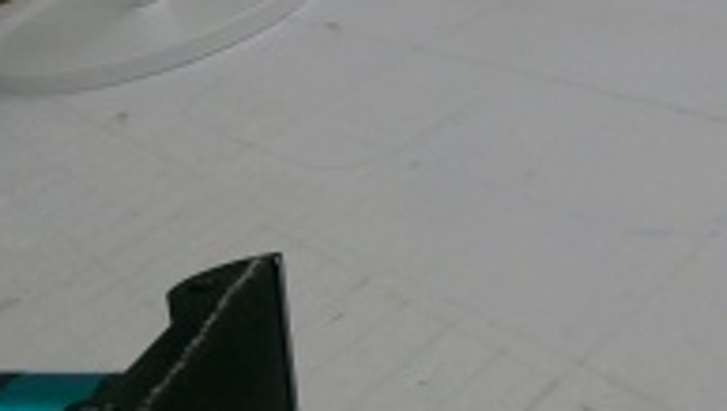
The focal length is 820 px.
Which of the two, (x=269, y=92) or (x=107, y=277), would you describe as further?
(x=269, y=92)

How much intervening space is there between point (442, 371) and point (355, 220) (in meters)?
0.09

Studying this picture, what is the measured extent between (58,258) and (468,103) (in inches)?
6.63

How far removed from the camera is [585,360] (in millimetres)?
202

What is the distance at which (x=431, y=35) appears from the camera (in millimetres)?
418

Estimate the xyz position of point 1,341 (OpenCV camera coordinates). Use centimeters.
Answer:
(-11.5, 4.5, 28.7)

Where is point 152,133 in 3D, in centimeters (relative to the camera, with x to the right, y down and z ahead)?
(-9.4, -3.2, 40.1)

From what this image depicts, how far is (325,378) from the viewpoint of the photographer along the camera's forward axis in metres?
0.23

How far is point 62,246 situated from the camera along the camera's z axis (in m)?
0.33

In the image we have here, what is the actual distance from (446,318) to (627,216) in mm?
67

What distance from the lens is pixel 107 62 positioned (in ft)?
1.55

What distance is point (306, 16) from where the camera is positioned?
0.49 meters

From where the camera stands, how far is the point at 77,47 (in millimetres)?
511

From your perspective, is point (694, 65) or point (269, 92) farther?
point (269, 92)

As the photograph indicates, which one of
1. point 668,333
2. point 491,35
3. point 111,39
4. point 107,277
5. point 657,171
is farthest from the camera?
point 111,39

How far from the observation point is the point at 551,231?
0.25 m

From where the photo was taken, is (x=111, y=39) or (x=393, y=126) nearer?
(x=393, y=126)

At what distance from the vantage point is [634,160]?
0.27 meters

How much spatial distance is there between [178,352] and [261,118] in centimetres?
30.6

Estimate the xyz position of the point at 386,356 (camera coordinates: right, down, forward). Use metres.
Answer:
(0.007, 0.042, 0.226)

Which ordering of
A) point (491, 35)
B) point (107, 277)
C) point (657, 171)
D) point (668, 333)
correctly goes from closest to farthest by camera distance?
1. point (668, 333)
2. point (657, 171)
3. point (107, 277)
4. point (491, 35)

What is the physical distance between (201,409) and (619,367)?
14.0cm

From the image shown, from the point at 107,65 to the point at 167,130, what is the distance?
3.60 inches
